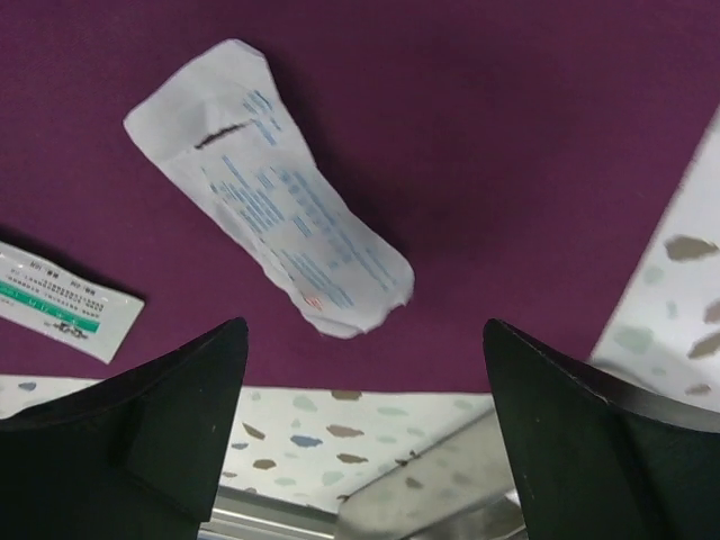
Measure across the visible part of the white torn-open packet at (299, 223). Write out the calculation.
Actual span ≈ 11.3 cm
Opposite edges: (177, 73), (381, 323)
Span in the image = √((381 − 177)² + (323 − 73)²) = 323 px
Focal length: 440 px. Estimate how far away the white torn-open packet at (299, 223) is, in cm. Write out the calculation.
Distance from the camera = focal length × actual span ÷ span in the image = 440 × 11.3 ÷ 323 = 15.4 cm
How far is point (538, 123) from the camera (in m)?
0.131
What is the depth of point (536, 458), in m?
0.105
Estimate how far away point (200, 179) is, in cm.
14.7
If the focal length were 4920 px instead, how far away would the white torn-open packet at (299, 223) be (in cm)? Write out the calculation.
Distance from the camera = focal length × actual span ÷ span in the image = 4920 × 11.3 ÷ 323 = 172.1 cm
